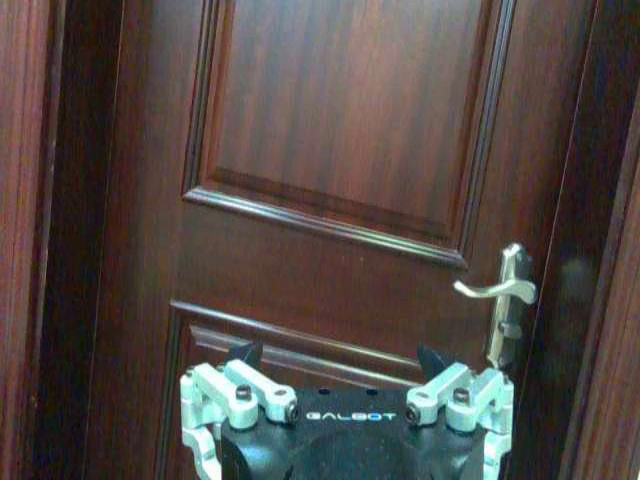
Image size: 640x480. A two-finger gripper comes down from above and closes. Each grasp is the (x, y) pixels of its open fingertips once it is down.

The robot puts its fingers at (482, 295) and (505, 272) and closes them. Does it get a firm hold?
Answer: No

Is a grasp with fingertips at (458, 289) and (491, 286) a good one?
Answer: No

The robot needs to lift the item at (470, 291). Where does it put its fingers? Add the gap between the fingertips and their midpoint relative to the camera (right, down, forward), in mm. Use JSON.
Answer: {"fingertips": [[483, 299], [485, 271]], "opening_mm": 32, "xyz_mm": [237, 46, 482]}

